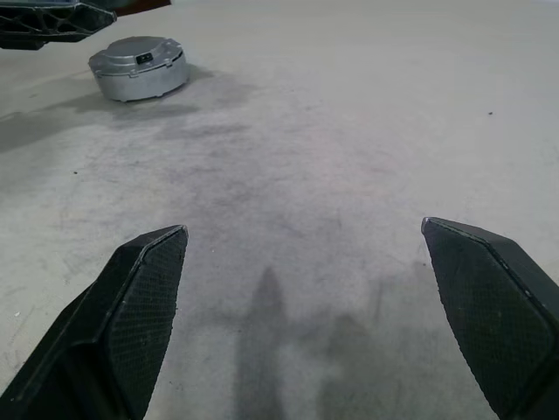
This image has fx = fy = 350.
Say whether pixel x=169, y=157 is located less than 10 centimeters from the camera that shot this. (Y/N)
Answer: N
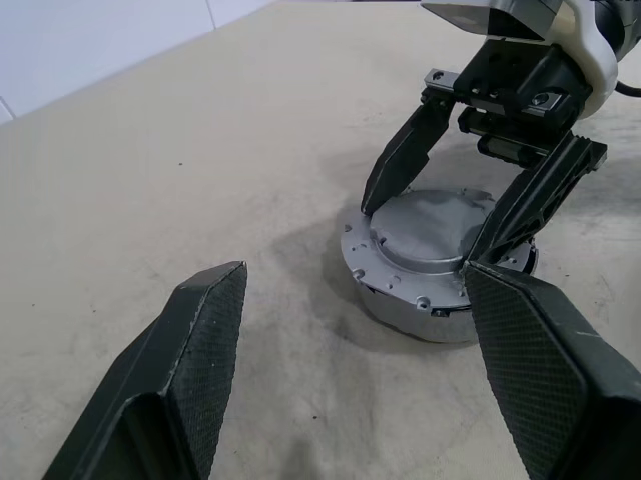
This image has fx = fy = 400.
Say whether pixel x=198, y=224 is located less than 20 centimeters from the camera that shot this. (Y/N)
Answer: N
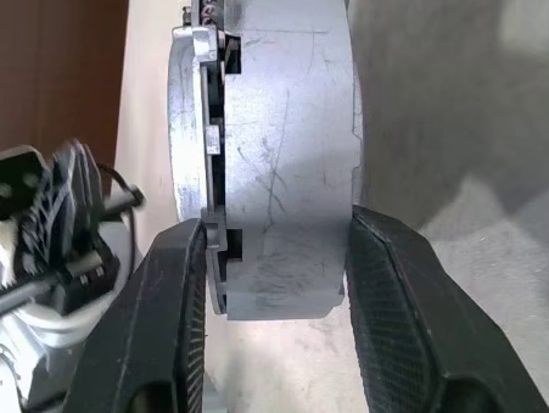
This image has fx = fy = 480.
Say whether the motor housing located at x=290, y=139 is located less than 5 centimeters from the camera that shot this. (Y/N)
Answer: N
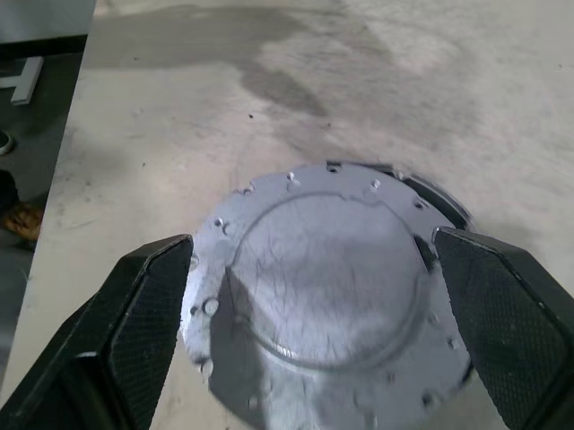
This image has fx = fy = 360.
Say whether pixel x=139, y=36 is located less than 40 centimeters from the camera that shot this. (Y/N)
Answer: Y
